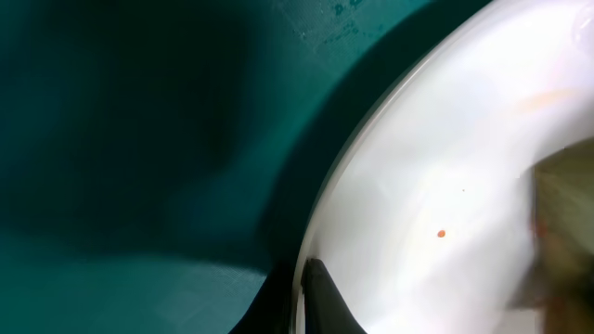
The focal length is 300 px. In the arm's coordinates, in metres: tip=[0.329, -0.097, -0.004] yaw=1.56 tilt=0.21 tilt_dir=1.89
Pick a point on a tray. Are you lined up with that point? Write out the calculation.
Tray: at (399, 195)
Spot straight below the gripper: (294, 268)
Gap right in the image ~ 0.032 m
Gap up in the image ~ 0.024 m
Image right, in the arm's axes = (cos(yaw), sin(yaw)) = (cos(1.56), sin(1.56)) = (0.011, 1.000)
Image up, in the arm's axes = (-sin(yaw), cos(yaw)) = (-1.000, 0.011)
Move = gap right * image right + gap up * image up = 0.032 * (0.011, 1.000) + 0.024 * (-1.000, 0.011) = (-0.024, 0.032) m
Goal = tip + move = (0.329, -0.097) + (-0.024, 0.032) = (0.305, -0.065) m
Distance to move = sqrt((-0.024)**2 + 0.032**2) = 0.040 m
Lined up (within 0.02 m)? 0.040 >= 0.02, so no
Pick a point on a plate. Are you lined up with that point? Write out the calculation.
Plate: at (445, 167)
Spot straight below the gripper: (294, 268)
Gap right in the image ~ 0.047 m
Gap up in the image ~ 0.033 m
Image right, in the arm's axes = (cos(yaw), sin(yaw)) = (cos(1.56), sin(1.56)) = (0.011, 1.000)
Image up, in the arm's axes = (-sin(yaw), cos(yaw)) = (-1.000, 0.011)
Move = gap right * image right + gap up * image up = 0.047 * (0.011, 1.000) + 0.033 * (-1.000, 0.011) = (-0.032, 0.047) m
Goal = tip + move = (0.329, -0.097) + (-0.032, 0.047) = (0.297, -0.050) m
Distance to move = sqrt((-0.032)**2 + 0.047**2) = 0.057 m
Lined up (within 0.02 m)? 0.057 >= 0.02, so no
